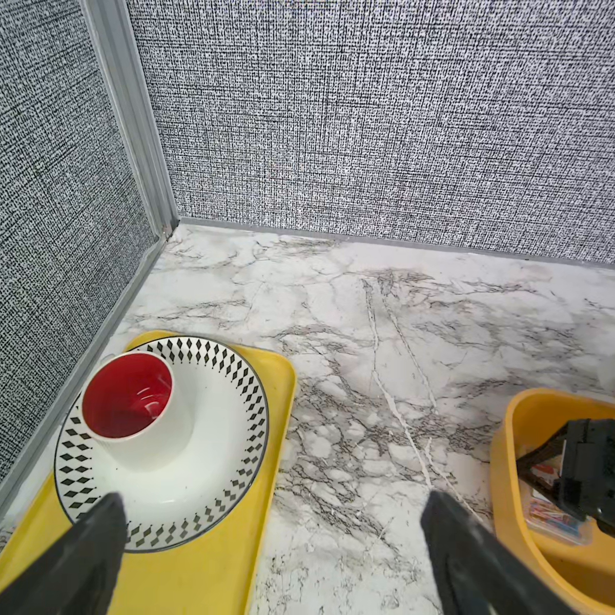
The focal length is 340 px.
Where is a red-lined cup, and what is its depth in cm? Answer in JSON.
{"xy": [133, 408], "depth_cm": 34.1}
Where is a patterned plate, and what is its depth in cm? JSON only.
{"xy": [178, 498], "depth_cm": 31.7}
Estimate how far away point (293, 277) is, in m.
0.504
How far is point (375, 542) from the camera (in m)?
0.301
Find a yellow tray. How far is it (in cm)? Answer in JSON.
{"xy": [198, 577], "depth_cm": 28.5}
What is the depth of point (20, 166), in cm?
36.4
